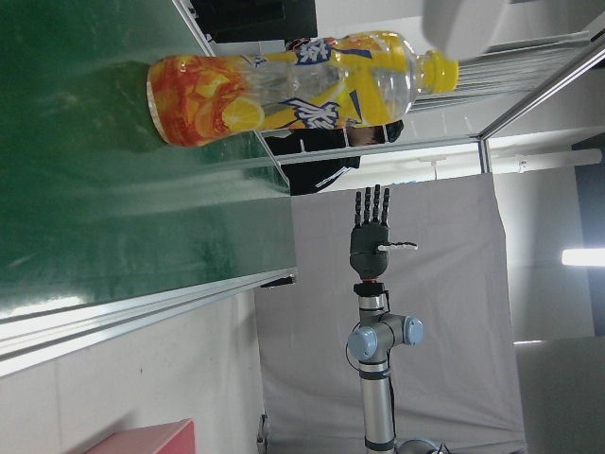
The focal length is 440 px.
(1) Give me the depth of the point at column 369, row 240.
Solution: ~118.2 cm.
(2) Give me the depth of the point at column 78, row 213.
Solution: ~21.1 cm.
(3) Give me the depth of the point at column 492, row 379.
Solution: ~156.2 cm.
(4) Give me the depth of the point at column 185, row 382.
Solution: ~86.3 cm.
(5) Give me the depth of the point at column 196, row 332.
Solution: ~95.3 cm.
